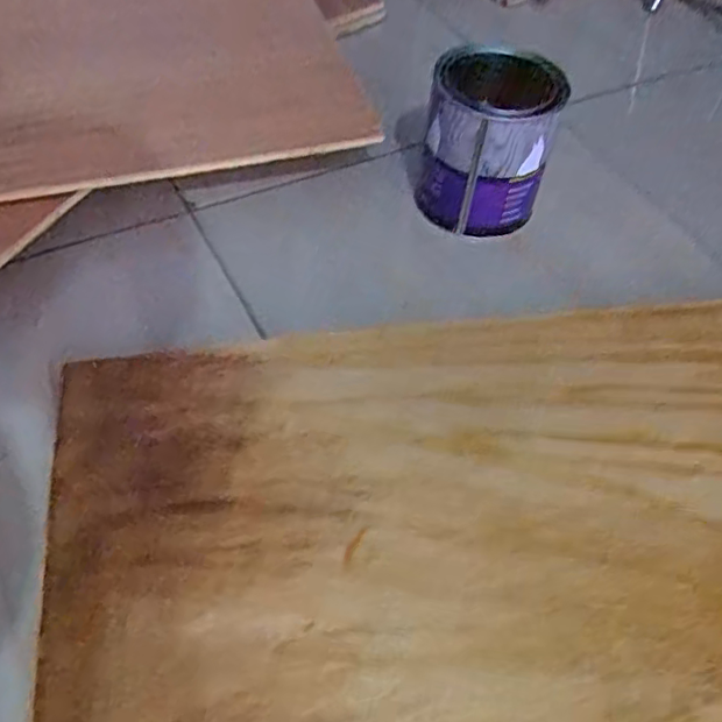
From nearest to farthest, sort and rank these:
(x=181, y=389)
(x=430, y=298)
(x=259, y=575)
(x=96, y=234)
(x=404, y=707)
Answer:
(x=404, y=707), (x=259, y=575), (x=181, y=389), (x=96, y=234), (x=430, y=298)

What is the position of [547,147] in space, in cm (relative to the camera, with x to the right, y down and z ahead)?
(14.9, -17.0, 57.8)

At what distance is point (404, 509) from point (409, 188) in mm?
323

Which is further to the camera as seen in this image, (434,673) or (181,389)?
(181,389)

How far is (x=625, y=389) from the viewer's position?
0.526 metres

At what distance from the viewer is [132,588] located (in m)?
0.421

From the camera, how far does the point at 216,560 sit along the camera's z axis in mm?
434

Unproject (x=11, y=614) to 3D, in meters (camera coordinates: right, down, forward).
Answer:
(-0.204, 0.147, 0.422)

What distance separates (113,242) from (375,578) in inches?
14.99

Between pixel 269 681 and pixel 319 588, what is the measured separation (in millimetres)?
58

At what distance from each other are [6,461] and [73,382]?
6.9 centimetres

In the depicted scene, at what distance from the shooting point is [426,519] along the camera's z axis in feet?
1.484

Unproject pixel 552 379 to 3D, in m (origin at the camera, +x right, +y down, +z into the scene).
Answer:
(0.139, 0.013, 0.526)

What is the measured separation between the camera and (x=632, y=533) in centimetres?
46.0

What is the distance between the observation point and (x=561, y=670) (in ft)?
1.325

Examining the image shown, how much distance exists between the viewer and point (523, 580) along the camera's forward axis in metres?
0.433

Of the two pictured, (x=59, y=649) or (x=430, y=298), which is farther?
(x=430, y=298)

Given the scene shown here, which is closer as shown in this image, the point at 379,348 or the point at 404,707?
the point at 404,707

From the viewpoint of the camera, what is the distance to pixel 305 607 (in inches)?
16.50

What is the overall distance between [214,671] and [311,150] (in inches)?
15.85

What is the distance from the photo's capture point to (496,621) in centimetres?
41.7

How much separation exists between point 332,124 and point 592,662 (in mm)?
445

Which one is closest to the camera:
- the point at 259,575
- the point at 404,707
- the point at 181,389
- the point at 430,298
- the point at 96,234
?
the point at 404,707
